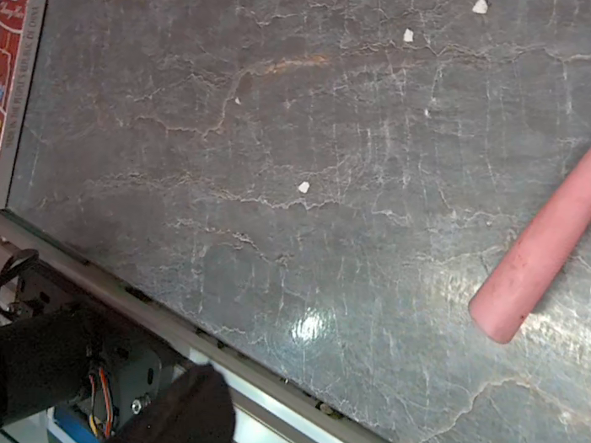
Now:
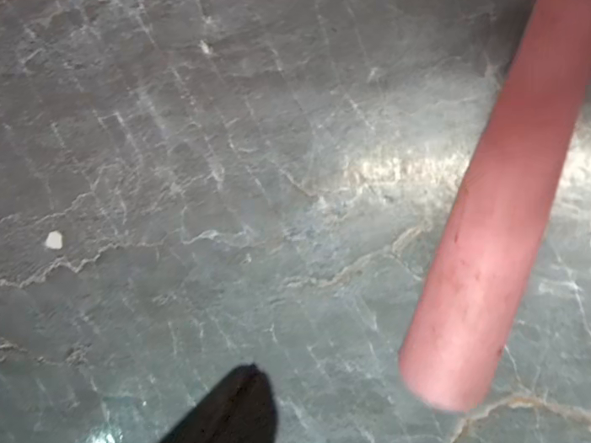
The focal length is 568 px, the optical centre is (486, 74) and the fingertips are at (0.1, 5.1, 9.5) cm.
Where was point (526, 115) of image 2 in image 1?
[574, 196]
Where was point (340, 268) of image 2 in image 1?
[449, 256]
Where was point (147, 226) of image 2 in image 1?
[356, 196]
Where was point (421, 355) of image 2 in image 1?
[484, 299]
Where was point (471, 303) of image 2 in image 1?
[517, 279]
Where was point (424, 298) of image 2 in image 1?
[494, 272]
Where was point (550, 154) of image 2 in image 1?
[581, 219]
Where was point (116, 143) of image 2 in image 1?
[361, 145]
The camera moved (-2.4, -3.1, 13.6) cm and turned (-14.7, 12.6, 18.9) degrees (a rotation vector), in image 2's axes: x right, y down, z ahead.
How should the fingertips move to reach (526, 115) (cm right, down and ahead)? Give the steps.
In image 1: (574, 196)
Lens distortion: small, but non-square pixels can throw off triangulation
Estimated depth ≈ 13.1 cm
Right of the camera = (x - centre x) * depth / focal length = (526 - 486) * 13.1 / 568 = 0.9 cm
Down from the camera = (y - centre y) * depth / focal length = (115 - 74) * 13.1 / 568 = 0.9 cm
Offset = (right, down, depth) - fingertips = (0.9, 0.9, 13.1) - (0.1, 5.1, 9.5) = (0.8, -4.2, 3.6) cm
Between the fingers? no
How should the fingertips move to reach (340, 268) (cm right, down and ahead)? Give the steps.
In image 1: (449, 256)
Lens distortion: small
Without the rotation = (449, 256) rotated by (14.7, -12.6, -18.9) degrees = (364, 132)
Disparity in y = 132 - 268 = -136 px
Pixels from centre = 132 - 74 = 58 px
Depth = (focal length * move down - pixels from centre * move ahead) / disparity = (568 * (-3.1) - 58 * 13.6) / (-136) = (-1760.8 - 788.8) / (-136) = -2549.6 / (-136) = 18.7 cm
Right of the camera ≈ -4.9 cm
Down from the camera ≈ 6.0 cm
Offset = (right, down, depth) - fingertips = (-4.9, 6.0, 18.7) - (0.1, 5.1, 9.5) = (-5.0, 0.9, 9.2) cm
Between the fingers? no
